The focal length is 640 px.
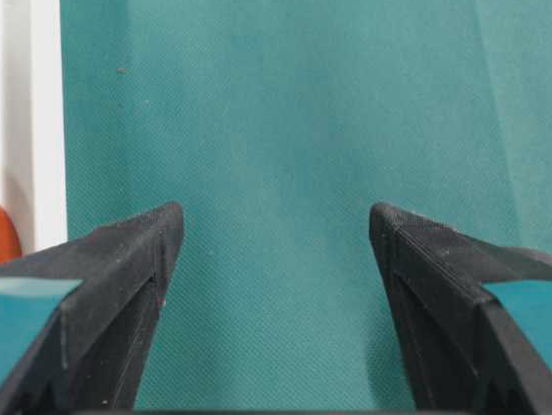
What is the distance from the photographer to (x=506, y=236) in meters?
0.236

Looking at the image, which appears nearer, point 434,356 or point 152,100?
point 434,356

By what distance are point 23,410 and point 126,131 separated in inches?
7.19

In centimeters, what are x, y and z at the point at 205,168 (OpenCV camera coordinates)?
(-2.7, -1.5, 25.0)

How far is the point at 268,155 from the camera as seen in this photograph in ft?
0.816

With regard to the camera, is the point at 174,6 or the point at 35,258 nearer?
the point at 35,258

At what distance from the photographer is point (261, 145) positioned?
250 millimetres

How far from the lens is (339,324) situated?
0.771 feet

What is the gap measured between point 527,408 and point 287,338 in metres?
0.157

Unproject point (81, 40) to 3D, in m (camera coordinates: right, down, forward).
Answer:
(-0.081, -0.069, 0.263)

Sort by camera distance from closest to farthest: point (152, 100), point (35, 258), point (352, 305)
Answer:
point (35, 258), point (352, 305), point (152, 100)

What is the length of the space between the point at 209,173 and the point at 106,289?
0.135 meters

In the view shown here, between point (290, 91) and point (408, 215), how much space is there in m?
0.118

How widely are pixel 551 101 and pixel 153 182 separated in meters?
0.155

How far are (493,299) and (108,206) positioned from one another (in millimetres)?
182

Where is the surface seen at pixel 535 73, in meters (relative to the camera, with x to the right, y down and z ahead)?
(0.099, -0.051, 0.247)

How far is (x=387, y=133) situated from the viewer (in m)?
0.247

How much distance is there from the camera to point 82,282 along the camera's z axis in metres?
0.106

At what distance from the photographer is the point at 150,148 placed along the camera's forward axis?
25.3 cm

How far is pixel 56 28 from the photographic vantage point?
8.71 inches

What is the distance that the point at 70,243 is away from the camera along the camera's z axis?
13.0 centimetres

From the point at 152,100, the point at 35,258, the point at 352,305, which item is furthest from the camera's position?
the point at 152,100
